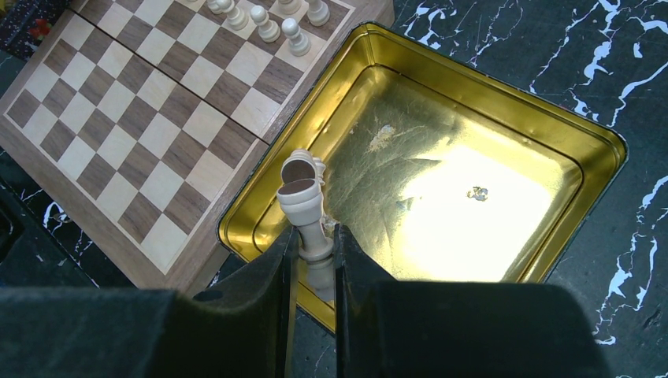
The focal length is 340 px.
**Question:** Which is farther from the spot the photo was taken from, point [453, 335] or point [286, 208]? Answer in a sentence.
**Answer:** I think point [286, 208].

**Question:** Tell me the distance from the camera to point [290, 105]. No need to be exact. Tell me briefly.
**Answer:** 25 cm or so.

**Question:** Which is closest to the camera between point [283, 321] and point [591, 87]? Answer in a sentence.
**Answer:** Point [283, 321] is closer to the camera.

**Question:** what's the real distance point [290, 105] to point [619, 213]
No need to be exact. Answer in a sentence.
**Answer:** I'd say 22 cm.

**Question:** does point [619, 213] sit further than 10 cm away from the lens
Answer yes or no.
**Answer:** Yes

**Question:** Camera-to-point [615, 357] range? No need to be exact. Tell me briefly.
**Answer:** Depth: 19 cm.

